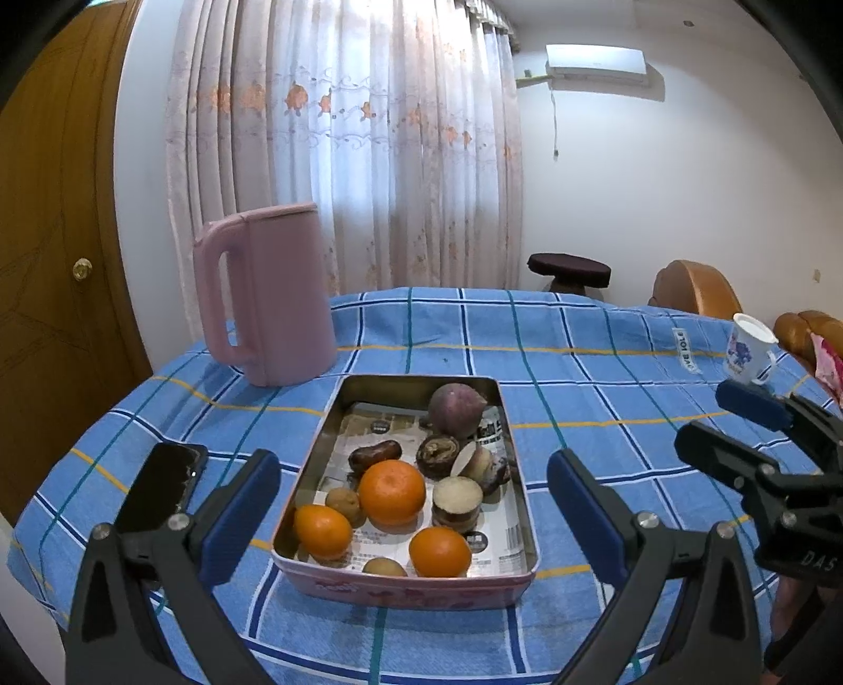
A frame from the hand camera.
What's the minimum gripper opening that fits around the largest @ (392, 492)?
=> Something like 4 cm.
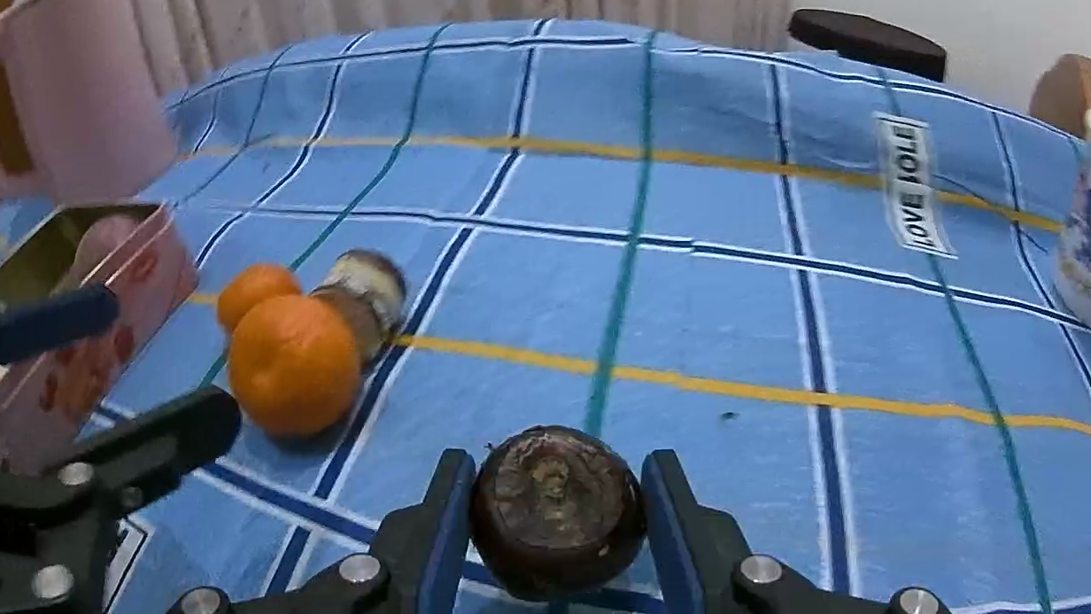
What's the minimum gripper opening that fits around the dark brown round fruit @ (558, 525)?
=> Something like 4 cm.
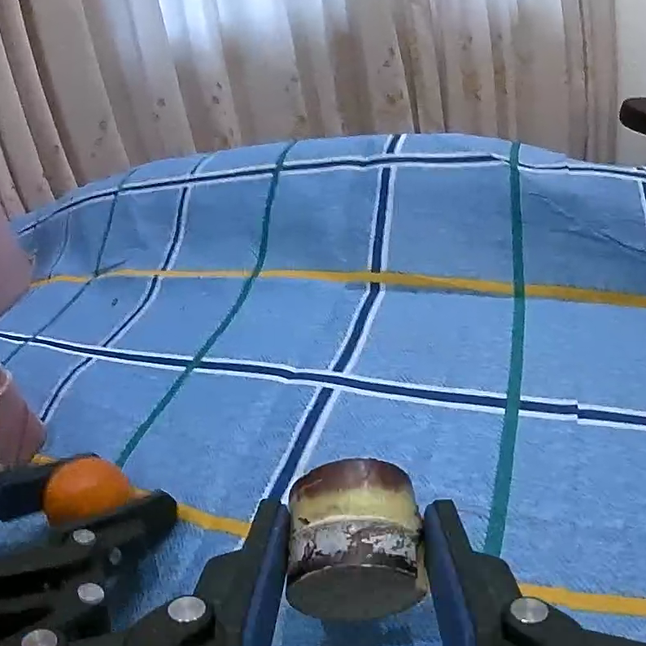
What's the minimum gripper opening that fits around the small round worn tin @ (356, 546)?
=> Something like 3 cm.
